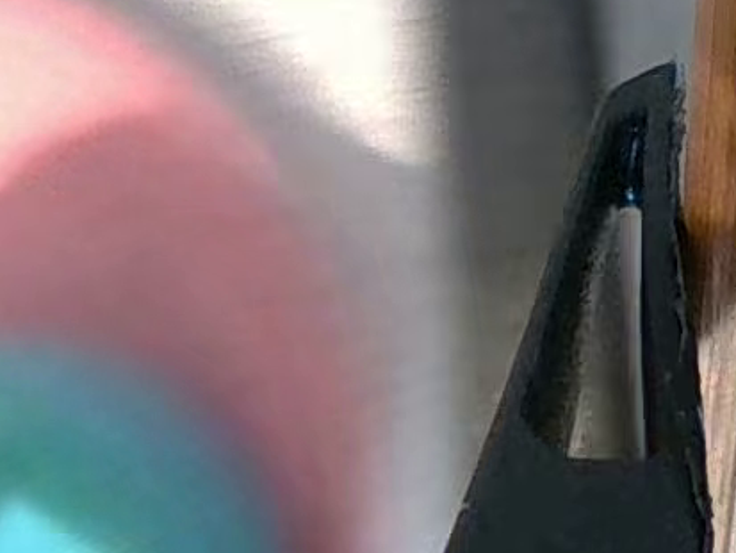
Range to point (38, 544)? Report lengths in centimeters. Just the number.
22.9
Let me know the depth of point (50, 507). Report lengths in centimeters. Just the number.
22.9
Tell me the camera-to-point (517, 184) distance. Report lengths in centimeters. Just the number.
25.1
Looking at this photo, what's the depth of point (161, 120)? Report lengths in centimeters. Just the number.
22.5
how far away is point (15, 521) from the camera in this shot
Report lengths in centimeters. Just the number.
23.0
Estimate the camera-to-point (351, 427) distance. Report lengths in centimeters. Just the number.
21.5
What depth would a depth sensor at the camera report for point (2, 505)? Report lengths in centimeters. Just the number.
23.0
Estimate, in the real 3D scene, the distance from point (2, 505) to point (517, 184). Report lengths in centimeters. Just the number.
11.5
